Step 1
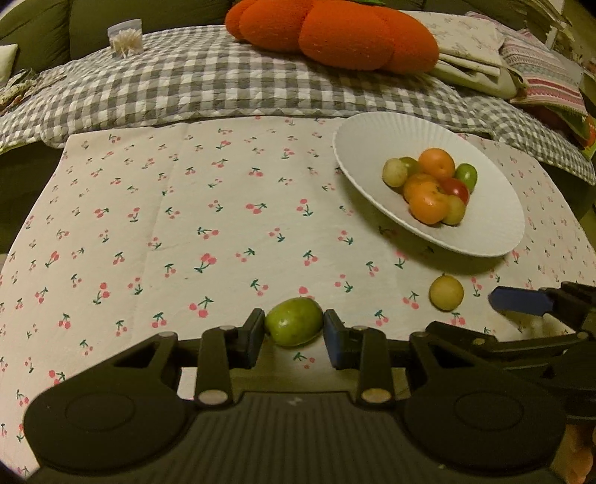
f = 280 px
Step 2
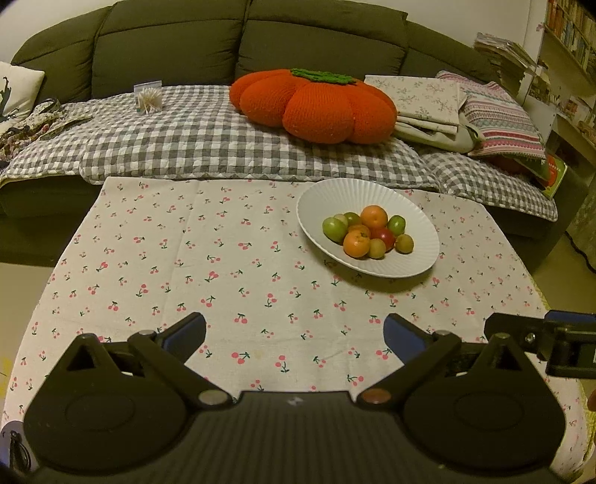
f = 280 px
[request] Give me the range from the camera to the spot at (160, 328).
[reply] 263 millimetres
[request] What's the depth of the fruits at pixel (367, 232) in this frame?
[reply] 369 millimetres
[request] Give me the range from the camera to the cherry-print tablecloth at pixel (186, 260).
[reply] 335 millimetres
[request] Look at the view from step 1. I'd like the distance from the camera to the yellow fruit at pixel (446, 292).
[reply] 181 millimetres
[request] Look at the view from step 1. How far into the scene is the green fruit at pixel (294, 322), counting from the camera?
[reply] 144 millimetres
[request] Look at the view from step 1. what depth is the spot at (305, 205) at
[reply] 234 millimetres
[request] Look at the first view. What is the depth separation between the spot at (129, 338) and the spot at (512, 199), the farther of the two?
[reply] 73 millimetres
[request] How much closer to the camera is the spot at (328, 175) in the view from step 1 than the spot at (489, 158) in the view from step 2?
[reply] 391 millimetres
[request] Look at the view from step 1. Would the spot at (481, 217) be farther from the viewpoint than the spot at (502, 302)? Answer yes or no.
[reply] yes
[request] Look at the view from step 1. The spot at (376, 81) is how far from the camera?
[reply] 347 millimetres
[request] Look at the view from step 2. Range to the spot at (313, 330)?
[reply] 290 millimetres
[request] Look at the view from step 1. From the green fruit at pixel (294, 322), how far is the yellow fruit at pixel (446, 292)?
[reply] 118 millimetres
